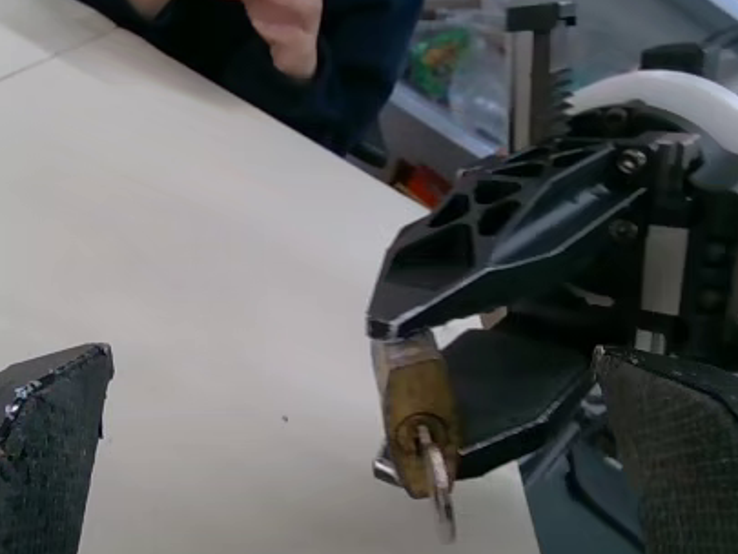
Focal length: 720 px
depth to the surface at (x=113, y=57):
54.7 centimeters
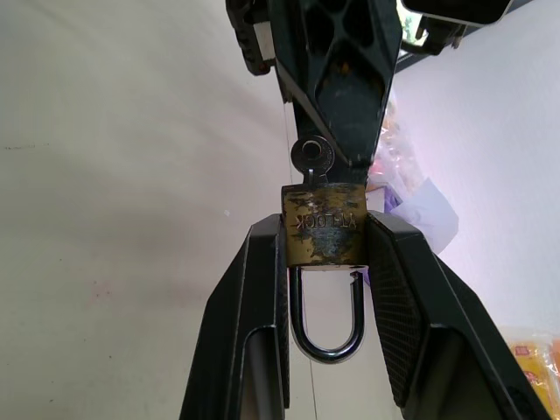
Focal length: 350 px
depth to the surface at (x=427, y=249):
7.1 centimeters
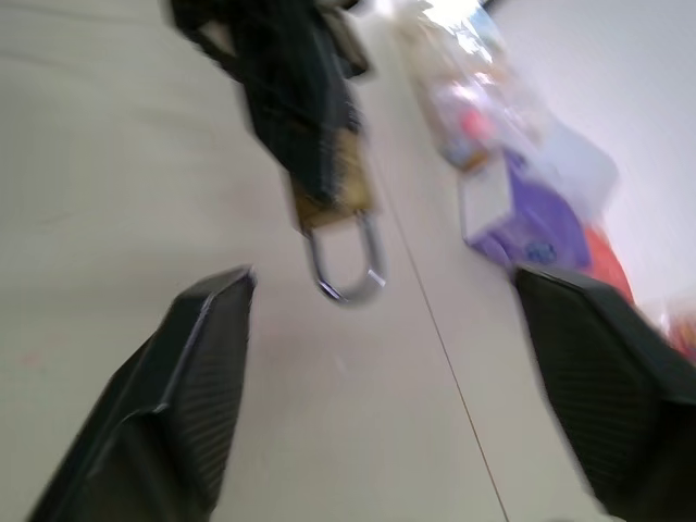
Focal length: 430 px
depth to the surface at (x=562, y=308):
7.7 centimeters
